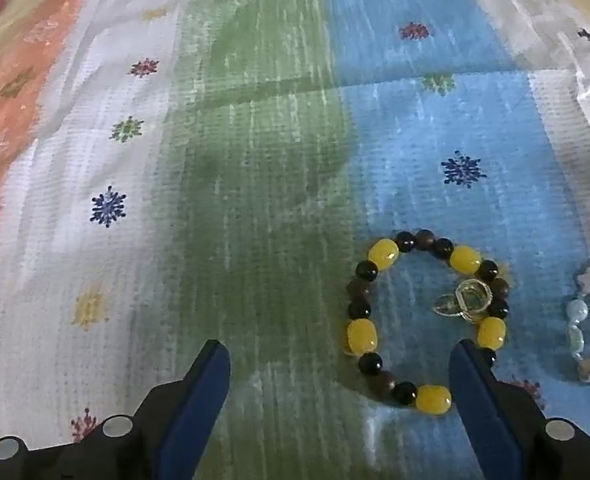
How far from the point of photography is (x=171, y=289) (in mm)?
184

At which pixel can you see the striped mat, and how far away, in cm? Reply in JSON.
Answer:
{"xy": [263, 70], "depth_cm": 24.2}

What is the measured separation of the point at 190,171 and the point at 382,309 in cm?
12.2

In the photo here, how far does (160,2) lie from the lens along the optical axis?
289 mm

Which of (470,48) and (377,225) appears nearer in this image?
(377,225)

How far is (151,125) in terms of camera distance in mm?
232

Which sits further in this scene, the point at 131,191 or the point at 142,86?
the point at 142,86

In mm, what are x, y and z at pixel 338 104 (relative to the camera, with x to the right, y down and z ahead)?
(23, -76, 223)

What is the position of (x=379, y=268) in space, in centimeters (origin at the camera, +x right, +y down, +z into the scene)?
(3.7, 1.3, 17.9)

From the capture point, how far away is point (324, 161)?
0.209m

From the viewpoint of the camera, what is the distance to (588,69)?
0.214m

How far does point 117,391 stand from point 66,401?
0.031m

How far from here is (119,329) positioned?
0.176m

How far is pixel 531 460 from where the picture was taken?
63 mm

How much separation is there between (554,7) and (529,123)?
0.505 ft

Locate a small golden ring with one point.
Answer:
[465,303]

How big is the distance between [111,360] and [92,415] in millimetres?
28

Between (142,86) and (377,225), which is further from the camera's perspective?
(142,86)

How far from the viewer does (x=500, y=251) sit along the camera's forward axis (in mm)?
177
